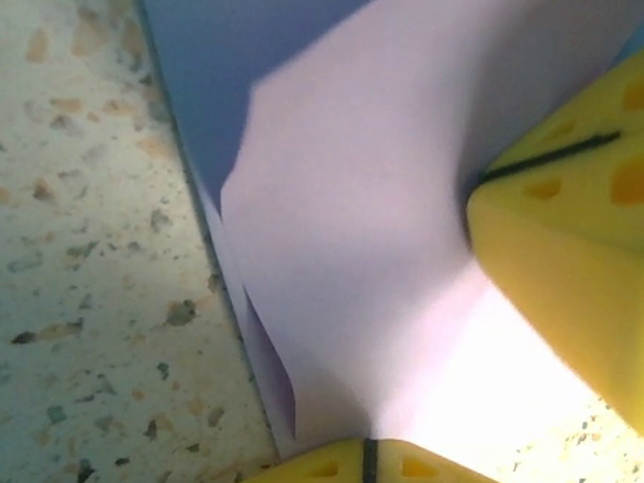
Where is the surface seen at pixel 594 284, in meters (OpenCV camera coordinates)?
(0.032, 0.005, 0.063)

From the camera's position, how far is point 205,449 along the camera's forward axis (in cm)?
7.8

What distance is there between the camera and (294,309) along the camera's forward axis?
0.258 ft

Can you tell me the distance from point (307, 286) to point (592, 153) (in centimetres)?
4.2

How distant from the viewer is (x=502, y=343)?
0.336 feet

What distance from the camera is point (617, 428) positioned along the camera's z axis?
0.132 meters

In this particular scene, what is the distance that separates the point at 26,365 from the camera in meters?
0.064

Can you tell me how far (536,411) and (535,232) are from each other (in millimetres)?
59

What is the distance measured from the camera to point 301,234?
0.076 m

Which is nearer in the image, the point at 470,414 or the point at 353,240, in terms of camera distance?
the point at 353,240

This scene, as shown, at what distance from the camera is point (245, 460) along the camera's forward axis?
81 millimetres

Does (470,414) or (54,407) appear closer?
(54,407)

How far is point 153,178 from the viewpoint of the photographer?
6.6 cm

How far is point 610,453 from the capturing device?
0.437ft

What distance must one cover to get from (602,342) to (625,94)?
3.6 centimetres

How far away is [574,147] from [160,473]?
71 mm

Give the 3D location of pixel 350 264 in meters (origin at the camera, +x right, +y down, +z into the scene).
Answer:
(0.004, 0.003, 0.081)

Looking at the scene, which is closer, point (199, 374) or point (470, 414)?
point (199, 374)

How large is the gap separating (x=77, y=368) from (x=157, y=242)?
1.7 centimetres

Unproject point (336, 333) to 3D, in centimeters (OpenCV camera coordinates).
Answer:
(0.2, 1.4, 8.3)
